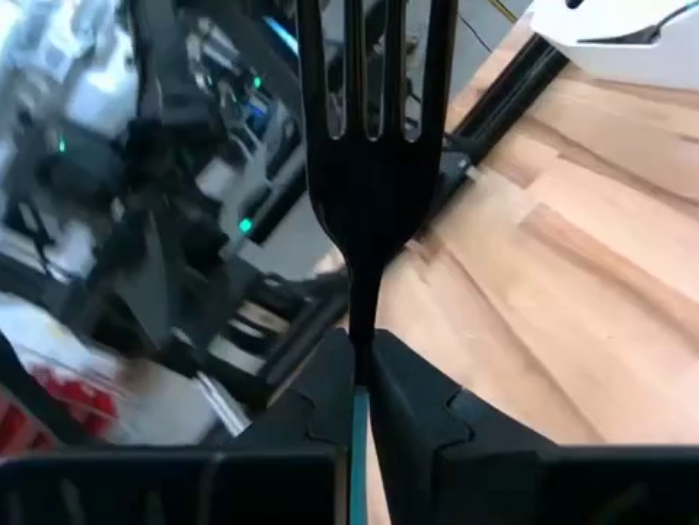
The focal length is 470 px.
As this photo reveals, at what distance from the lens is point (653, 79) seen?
390mm

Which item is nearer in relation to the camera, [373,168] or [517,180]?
[373,168]

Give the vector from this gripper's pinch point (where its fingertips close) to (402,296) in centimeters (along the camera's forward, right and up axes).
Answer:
(43.1, 5.5, -2.0)

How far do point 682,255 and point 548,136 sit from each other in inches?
8.21

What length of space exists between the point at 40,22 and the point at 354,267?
4.219 meters

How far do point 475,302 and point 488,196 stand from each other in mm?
130

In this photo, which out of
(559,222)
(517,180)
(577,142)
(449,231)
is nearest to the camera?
(559,222)

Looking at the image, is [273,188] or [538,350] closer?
[538,350]

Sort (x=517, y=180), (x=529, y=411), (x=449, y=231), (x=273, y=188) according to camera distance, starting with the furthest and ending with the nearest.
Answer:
(x=273, y=188) > (x=449, y=231) > (x=517, y=180) > (x=529, y=411)

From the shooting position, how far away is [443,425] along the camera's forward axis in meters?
0.066

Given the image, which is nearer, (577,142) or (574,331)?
(574,331)

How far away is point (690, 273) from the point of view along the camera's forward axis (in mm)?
299

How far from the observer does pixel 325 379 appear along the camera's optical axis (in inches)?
3.07

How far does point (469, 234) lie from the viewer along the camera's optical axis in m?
0.501

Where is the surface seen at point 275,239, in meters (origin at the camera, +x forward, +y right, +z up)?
(1.062, -0.168, 0.051)

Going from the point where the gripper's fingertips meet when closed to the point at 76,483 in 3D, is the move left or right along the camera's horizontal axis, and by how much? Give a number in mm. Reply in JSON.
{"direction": "left", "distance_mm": 24}

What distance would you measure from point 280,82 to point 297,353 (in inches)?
13.56

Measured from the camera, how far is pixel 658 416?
0.890 feet

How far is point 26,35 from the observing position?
3234 millimetres

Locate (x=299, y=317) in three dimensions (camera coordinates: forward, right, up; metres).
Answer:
(0.650, -0.070, -0.075)

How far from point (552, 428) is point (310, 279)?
347 millimetres

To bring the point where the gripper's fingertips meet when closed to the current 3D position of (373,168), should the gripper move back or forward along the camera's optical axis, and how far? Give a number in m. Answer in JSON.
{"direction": "back", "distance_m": 0.019}

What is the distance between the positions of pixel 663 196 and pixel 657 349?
11.6 cm

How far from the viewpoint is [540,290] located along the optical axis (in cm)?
38.5

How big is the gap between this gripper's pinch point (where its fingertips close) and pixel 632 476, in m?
0.075

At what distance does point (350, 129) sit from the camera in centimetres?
8.9

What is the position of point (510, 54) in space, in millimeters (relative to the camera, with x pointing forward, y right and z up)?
(610, 203, 263)
